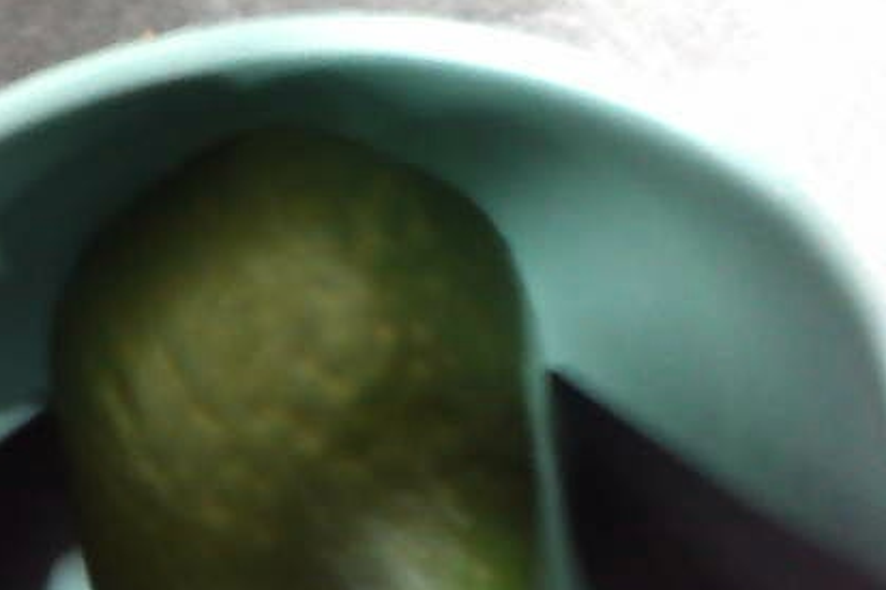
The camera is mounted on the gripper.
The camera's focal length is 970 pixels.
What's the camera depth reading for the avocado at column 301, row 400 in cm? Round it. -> Around 9 centimetres
